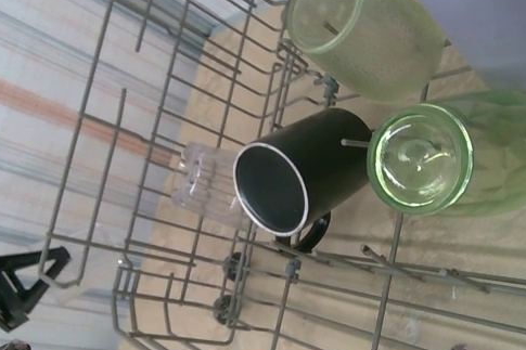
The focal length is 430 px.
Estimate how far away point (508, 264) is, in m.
0.296
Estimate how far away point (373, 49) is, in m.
0.291
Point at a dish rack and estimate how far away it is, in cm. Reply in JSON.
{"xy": [400, 303], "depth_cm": 34.8}
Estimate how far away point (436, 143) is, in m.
0.232
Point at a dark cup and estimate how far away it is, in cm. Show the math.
Pixel: (296, 172)
Edges: (285, 127), (328, 211)
Apparent span = √((328 - 285)² + (211 - 127)²) = 94 px
Physical span ≈ 7.4 cm
Distance from the camera = focal length × physical span / apparent span = 430 × 7.4 / 94 = 33.9 cm
